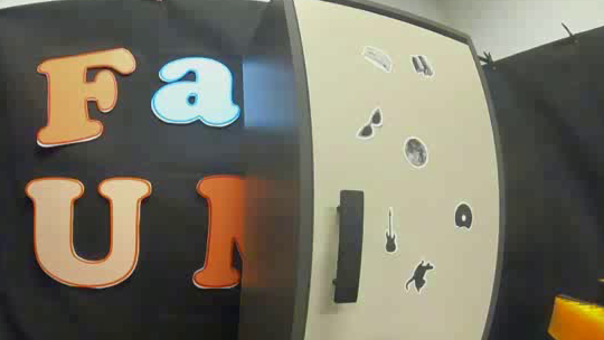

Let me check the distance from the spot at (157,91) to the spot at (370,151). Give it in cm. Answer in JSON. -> {"answer_cm": 67.9}
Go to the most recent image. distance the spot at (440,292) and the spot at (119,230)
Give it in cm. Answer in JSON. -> {"answer_cm": 72.8}
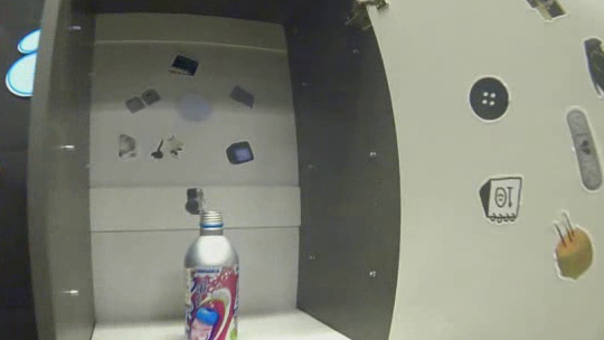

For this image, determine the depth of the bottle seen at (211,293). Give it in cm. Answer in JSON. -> {"answer_cm": 35.7}
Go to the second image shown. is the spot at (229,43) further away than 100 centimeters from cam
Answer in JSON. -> {"answer": false}
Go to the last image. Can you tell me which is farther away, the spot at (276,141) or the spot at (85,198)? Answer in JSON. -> {"answer": "spot at (276,141)"}
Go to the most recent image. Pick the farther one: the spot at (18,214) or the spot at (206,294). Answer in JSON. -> {"answer": "spot at (18,214)"}
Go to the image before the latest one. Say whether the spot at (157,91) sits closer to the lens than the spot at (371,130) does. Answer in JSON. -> {"answer": false}
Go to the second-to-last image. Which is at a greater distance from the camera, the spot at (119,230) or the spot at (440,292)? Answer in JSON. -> {"answer": "spot at (119,230)"}
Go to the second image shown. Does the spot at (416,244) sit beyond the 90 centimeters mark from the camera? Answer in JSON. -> {"answer": false}
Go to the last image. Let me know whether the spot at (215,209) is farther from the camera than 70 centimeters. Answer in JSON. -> {"answer": false}
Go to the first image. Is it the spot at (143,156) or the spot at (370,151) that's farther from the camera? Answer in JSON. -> {"answer": "spot at (143,156)"}
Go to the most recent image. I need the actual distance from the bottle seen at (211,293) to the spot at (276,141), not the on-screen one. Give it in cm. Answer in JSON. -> {"answer_cm": 36.4}
